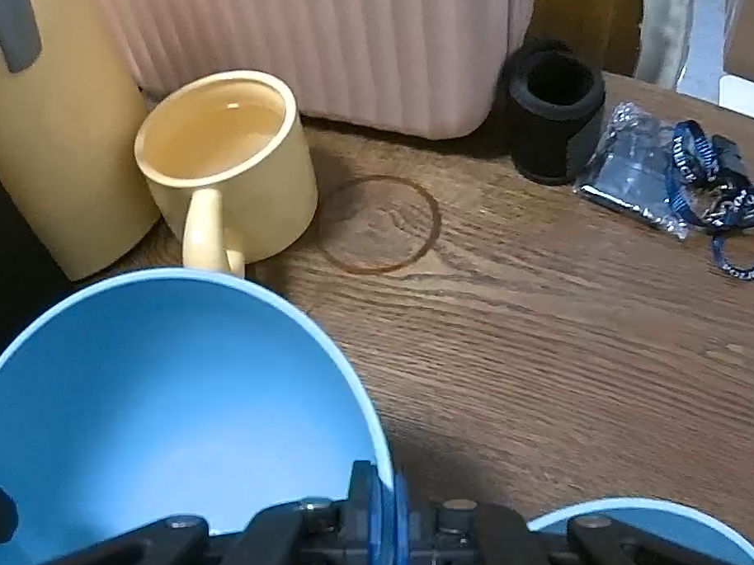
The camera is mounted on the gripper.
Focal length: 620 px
- If the arm carries something sideways from the blue lanyard to the yellow mug, which direction does it move across the picture, right or left?
1. right
2. left
- 2.
- Which way, right or left in the image, would the blue lanyard be shoved if the yellow mug were pushed straight into it?
1. left
2. right
- 2.
- Stitching this image onto the left end of a panorama, would the blue bowl located at (158, 393) sit nearer the stitch line than the far edge?
1. no
2. yes
- 1.
